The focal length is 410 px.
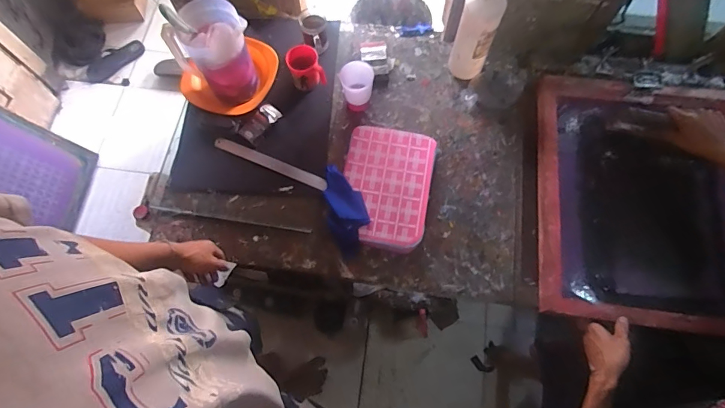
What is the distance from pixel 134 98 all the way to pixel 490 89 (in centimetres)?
173.3

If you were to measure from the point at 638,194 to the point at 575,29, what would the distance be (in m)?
0.456

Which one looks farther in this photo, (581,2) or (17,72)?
(17,72)

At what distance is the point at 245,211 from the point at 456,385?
1.028 m

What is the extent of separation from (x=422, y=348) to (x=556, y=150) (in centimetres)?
83.8

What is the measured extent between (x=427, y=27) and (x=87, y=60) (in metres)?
1.775

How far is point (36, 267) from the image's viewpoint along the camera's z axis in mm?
242

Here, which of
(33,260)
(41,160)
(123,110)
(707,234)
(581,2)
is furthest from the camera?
(123,110)

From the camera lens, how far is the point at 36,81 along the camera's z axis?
1.870m

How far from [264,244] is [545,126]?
2.271ft

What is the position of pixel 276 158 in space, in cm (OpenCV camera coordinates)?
(-21.1, -11.3, 101.1)

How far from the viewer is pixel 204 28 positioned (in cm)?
93.5

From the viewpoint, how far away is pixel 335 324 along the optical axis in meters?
1.442

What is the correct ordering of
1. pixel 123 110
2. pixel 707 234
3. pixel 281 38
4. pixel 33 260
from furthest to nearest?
1. pixel 123 110
2. pixel 281 38
3. pixel 707 234
4. pixel 33 260

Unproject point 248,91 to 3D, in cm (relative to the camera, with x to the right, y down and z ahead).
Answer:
(-29.0, -28.6, 104.1)

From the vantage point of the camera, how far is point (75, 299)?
0.247m

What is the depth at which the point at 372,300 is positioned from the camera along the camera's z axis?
1.469m

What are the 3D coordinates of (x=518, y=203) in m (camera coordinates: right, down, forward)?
(0.358, -0.001, 0.962)

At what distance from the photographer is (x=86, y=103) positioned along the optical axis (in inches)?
78.53

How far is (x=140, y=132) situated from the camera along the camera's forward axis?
1.926 metres

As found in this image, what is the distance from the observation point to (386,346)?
4.790 ft

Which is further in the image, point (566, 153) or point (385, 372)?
point (385, 372)

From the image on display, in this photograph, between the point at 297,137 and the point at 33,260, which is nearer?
the point at 33,260
